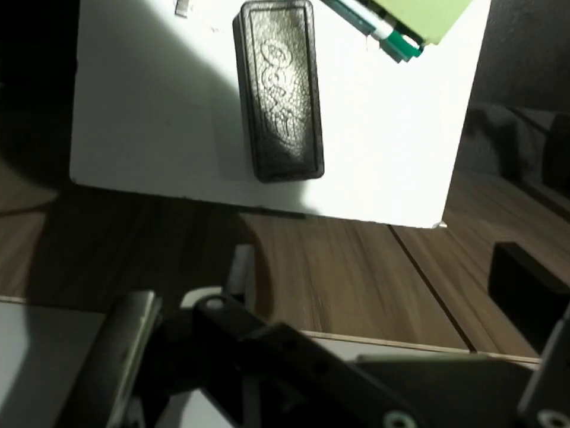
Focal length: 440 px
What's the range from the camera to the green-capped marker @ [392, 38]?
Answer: approx. 312 mm
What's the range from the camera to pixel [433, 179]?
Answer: approx. 361 mm
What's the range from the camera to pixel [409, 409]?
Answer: approx. 71 mm
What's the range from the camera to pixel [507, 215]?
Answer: approx. 1039 mm
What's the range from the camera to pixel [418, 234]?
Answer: approx. 813 mm
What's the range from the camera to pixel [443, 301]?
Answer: approx. 608 mm
